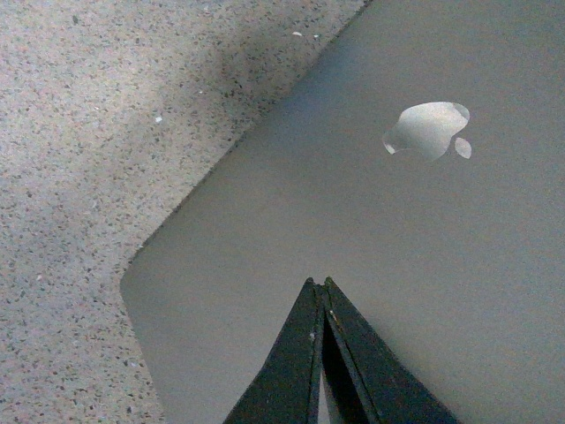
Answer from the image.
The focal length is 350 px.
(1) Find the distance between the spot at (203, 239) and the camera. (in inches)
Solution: 8.0
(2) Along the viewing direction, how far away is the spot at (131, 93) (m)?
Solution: 0.230
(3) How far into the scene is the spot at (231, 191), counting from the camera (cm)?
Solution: 20.8
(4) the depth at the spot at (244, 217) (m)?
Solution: 0.202
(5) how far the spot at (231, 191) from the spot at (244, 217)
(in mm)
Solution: 19
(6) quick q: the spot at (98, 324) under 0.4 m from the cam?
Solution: yep
